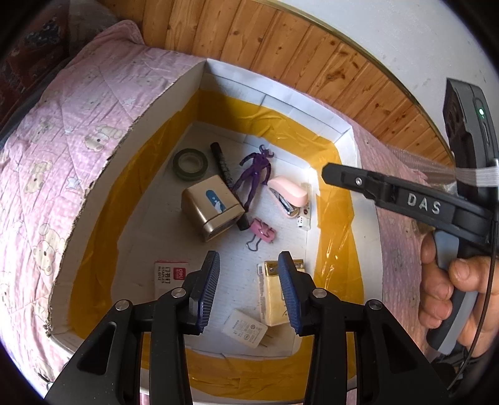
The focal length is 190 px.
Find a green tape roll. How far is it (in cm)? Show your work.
Location: (190, 163)
Edges: (172, 165), (208, 165)
Apparent size = 208 - 172 = 36 px
Real size ~ 4.8 cm
Distance from the camera = focal length * real size / apparent size = 190 * 4.8 / 36 = 25.3 cm
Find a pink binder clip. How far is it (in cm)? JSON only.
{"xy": [262, 232], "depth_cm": 23.3}
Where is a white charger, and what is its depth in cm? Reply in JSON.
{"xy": [244, 329], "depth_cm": 18.0}
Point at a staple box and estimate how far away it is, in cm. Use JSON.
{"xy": [170, 275], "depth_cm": 17.4}
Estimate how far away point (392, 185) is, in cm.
8.3
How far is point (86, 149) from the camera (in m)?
0.205
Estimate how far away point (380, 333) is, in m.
0.046
